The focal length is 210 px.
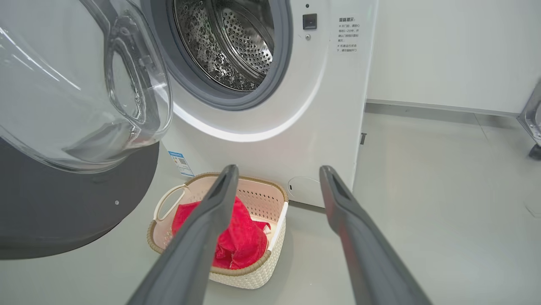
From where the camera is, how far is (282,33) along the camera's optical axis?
0.333 metres

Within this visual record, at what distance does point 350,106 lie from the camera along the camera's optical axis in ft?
1.152

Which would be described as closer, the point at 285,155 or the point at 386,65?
the point at 285,155

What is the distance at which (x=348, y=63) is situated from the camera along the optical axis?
0.311 m

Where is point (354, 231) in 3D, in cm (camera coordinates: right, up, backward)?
(2.9, -2.7, -6.9)

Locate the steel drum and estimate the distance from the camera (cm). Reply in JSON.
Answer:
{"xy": [228, 42], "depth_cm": 71.5}

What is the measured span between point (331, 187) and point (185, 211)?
1.306ft

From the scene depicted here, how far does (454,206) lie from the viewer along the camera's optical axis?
537 mm

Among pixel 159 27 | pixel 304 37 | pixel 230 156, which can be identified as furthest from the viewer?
pixel 230 156

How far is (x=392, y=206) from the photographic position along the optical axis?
0.564 meters

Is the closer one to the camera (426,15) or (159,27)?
(159,27)

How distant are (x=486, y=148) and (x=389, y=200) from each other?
1.465 ft

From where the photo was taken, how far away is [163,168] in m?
0.824

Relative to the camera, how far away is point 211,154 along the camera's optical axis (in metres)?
0.586

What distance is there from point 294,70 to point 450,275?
523 millimetres

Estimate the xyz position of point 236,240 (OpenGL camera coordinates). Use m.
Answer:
(-0.062, -0.175, -0.408)

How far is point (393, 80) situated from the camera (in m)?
0.821

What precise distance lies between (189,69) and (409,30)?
737 millimetres
